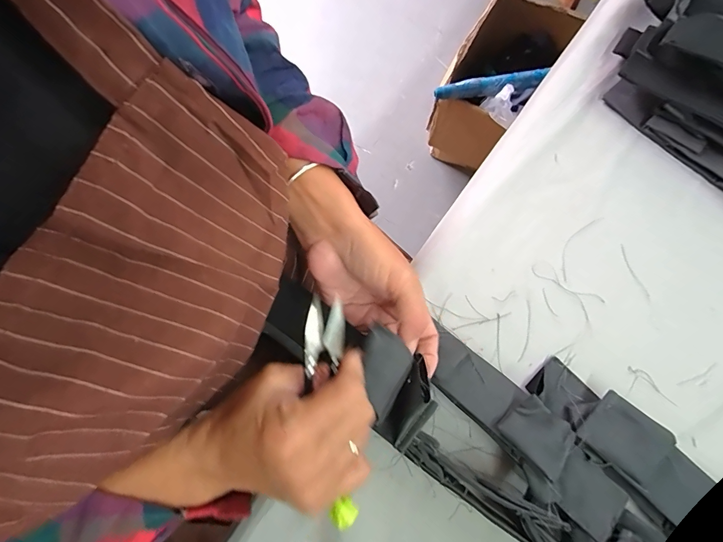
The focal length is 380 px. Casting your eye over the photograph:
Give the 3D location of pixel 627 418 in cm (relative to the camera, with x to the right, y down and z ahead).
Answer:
(20.6, 11.4, 29.0)

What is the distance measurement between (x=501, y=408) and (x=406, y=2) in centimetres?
160.0

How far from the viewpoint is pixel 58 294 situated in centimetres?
14.8

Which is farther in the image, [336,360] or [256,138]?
[336,360]

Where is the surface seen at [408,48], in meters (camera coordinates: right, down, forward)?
(0.170, -0.805, 1.357)

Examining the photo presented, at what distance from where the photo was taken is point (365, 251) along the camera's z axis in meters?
0.26

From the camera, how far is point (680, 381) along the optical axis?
1.036 ft

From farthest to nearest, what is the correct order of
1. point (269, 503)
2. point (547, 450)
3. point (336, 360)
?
point (269, 503) → point (547, 450) → point (336, 360)

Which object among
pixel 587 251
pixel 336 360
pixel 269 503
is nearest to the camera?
pixel 336 360

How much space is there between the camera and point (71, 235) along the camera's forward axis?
140 mm

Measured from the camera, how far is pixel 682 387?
1.033ft

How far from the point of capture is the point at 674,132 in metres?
0.36

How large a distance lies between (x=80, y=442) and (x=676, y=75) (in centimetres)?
52.7

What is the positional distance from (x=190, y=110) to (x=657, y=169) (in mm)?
424

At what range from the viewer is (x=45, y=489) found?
0.17 m

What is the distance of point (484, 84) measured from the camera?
3.020 ft

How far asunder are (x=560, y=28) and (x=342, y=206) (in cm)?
115.6

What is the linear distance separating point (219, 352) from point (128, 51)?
0.451 feet

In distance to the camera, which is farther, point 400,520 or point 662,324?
point 662,324

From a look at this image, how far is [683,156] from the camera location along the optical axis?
1.203 ft

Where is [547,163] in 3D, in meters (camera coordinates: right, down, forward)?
(0.188, -0.109, 0.379)

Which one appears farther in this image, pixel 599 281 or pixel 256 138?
pixel 599 281

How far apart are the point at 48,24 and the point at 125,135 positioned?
0.04m
